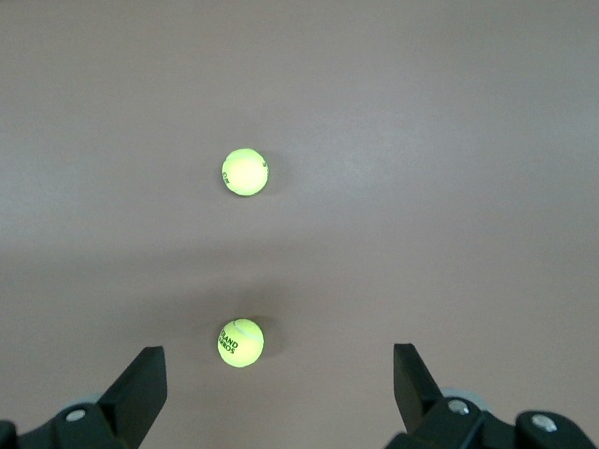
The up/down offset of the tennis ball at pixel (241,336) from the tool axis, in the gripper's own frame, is 16.4cm down.
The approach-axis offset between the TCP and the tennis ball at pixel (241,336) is 37.2cm.
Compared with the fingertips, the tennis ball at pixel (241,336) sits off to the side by 7.7cm left.
